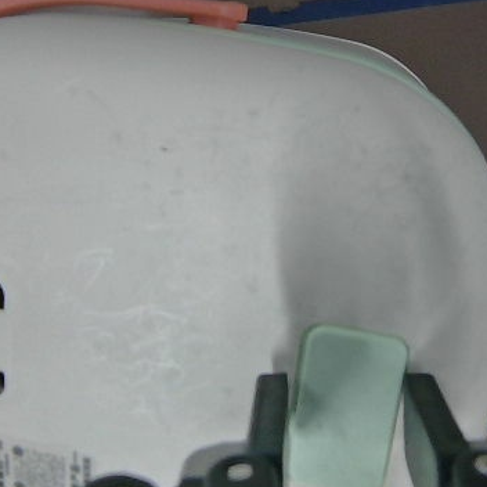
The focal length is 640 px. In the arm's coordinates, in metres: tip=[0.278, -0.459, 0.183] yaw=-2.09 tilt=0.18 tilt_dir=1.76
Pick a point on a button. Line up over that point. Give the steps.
Button: at (345, 386)
Going straight down, the gripper lands at: (346, 415)
Gap right in the picture ≈ -0.001 m
Gap up in the picture ≈ 0.008 m
Picture right, in the arm's axes = (cos(yaw), sin(yaw)) = (cos(-2.09), sin(-2.09)) = (-0.496, -0.868)
Picture up, in the arm's axes = (-sin(yaw), cos(yaw)) = (0.868, -0.496)
Move = gap right × picture right + gap up × picture up = -0.001 × (-0.496, -0.868) + 0.008 × (0.868, -0.496) = (0.007, -0.003) m
Target = tip + move = (0.278, -0.459) + (0.007, -0.003) = (0.285, -0.462) m
Distance to move = √(0.007² + (-0.003)²) = 0.008 m
Lined up before moving (within 0.02 m)? 0.008 < 0.02, so yes
